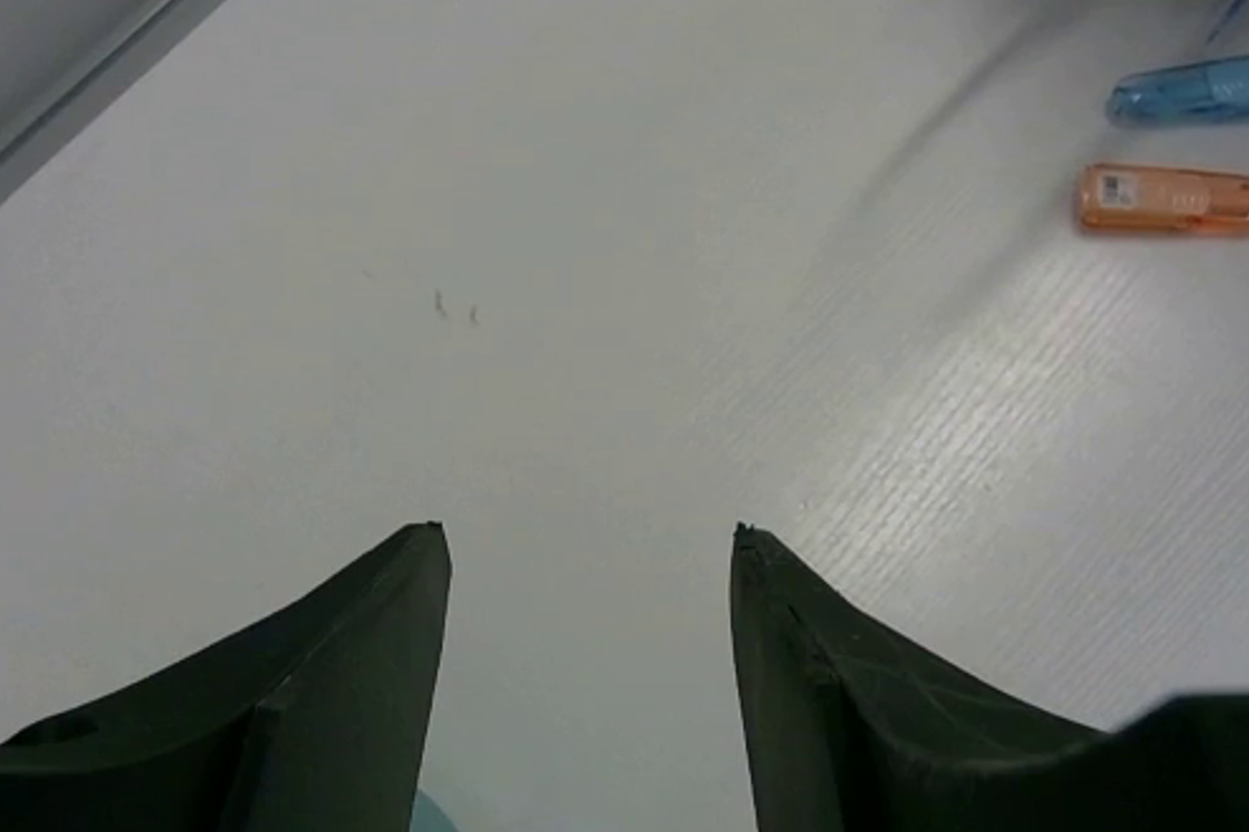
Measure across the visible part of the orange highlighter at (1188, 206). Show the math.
Physical size ≈ 2.6 cm
Endpoints: (1188, 233), (1190, 170)
Size in the image = sqrt((1190 - 1188)^2 + (233 - 170)^2) = 63 px
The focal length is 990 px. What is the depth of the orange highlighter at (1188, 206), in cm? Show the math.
Depth = focal length * physical size / size in the image = 990 * 2.6 / 63 = 40.9 cm
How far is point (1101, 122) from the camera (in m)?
0.425
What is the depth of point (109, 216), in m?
0.484
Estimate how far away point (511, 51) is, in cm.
47.9
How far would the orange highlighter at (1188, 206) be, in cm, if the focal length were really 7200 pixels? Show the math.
Depth = focal length * physical size / size in the image = 7200 * 2.6 / 63 = 297.1 cm
